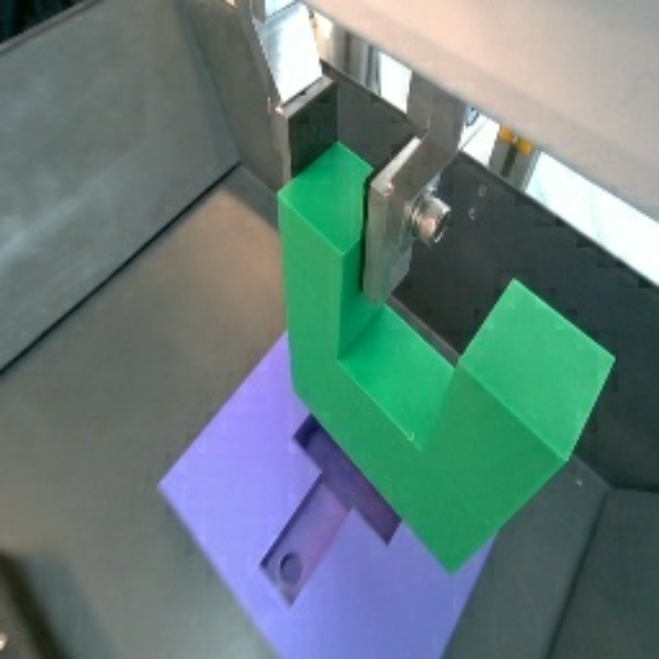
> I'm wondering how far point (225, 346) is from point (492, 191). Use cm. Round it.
30 cm
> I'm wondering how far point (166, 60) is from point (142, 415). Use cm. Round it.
35 cm
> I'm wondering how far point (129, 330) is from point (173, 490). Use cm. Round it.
19 cm
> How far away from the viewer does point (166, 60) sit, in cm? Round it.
52 cm
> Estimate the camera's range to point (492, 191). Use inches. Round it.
13 in
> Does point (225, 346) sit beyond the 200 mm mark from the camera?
Yes
